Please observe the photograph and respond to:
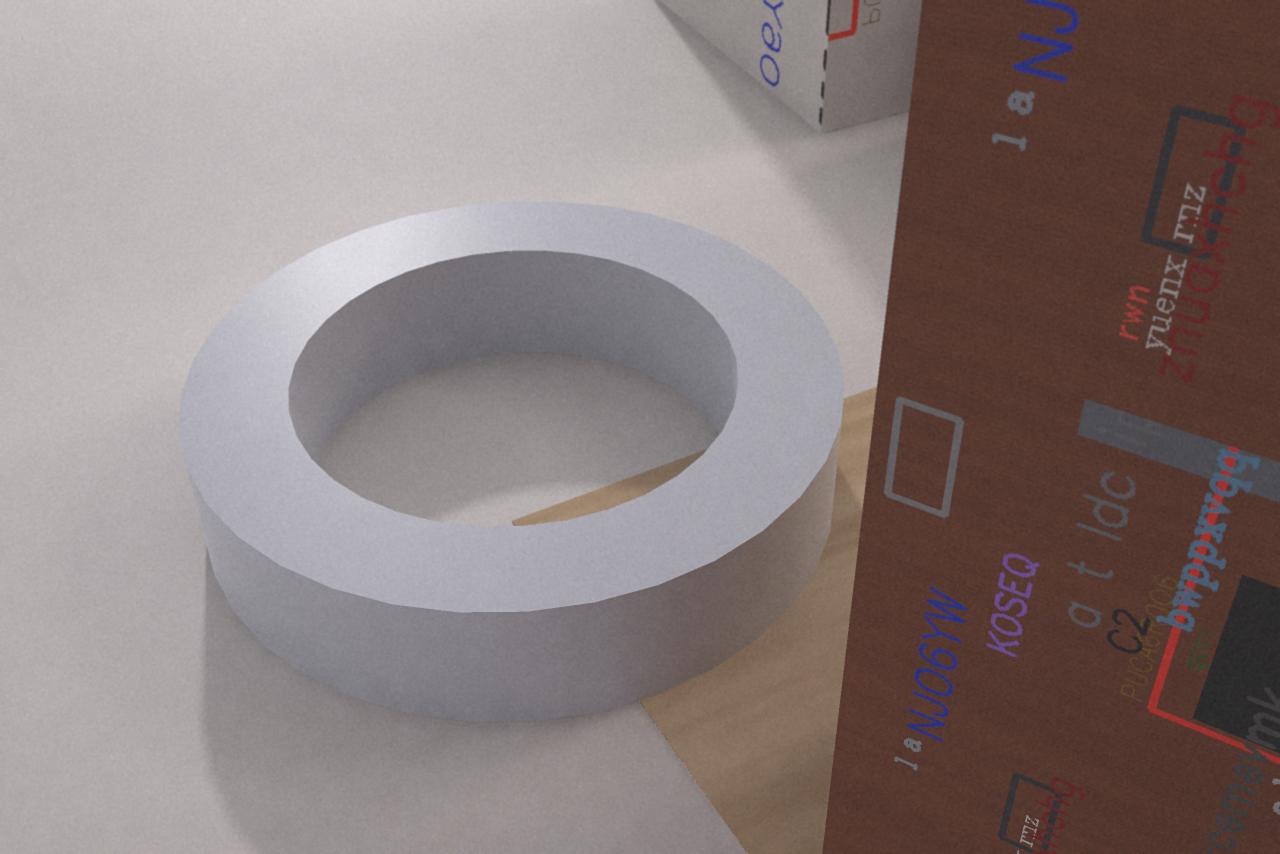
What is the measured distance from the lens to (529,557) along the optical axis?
0.225 metres

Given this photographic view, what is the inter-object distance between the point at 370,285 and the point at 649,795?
111 millimetres

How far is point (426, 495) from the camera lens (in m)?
0.272

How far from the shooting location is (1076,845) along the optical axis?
6.36 inches

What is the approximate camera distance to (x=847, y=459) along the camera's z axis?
0.913 feet

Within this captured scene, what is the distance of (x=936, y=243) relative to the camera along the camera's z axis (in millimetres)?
128

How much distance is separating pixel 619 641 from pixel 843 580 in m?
0.048

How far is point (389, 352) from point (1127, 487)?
0.601 ft

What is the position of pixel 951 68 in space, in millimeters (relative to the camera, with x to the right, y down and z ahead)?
(24, -28, 119)

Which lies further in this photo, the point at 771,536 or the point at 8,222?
the point at 8,222

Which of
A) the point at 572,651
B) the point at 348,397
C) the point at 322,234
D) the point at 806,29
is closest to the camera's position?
the point at 572,651

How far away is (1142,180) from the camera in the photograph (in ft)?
0.379

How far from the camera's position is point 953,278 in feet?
0.425

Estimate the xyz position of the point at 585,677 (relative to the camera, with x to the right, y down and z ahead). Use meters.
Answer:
(-0.008, 0.037, 0.228)

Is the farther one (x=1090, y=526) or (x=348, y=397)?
(x=348, y=397)

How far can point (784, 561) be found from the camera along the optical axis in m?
0.240

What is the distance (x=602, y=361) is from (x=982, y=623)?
16.0cm

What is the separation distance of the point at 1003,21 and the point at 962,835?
0.312 ft

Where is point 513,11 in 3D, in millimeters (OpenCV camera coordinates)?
(-35, -116, 427)

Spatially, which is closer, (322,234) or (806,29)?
(322,234)

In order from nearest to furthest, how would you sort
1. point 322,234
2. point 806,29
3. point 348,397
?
point 348,397, point 322,234, point 806,29

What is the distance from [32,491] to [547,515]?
0.093 m

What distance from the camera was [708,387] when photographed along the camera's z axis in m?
0.283
